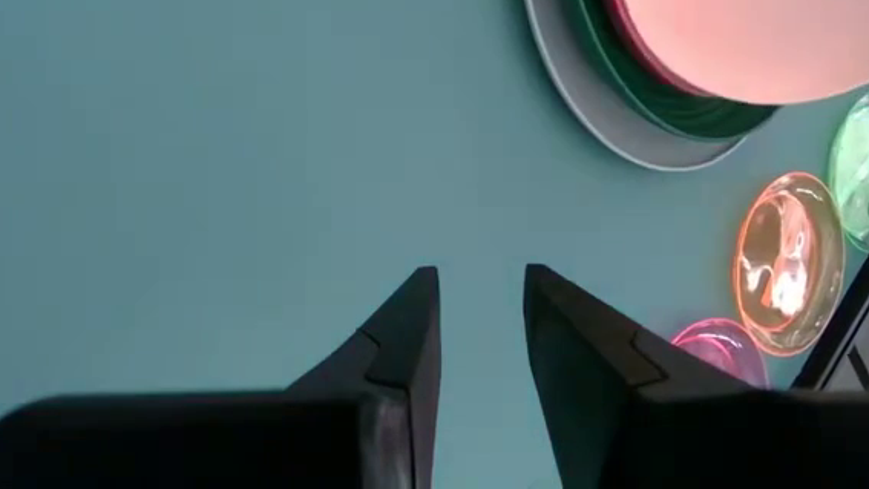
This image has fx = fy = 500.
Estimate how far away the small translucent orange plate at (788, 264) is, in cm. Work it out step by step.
Real span: about 15.9 cm
Opposite edges: (788, 173), (788, 354)
Span in pixels = 354 - 173 = 181 px
Depth = focal length * real span / span in pixels = 500 * 15.9 / 181 = 43.9 cm
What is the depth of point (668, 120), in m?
0.317
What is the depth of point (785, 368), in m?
0.448
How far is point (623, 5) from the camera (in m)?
0.288
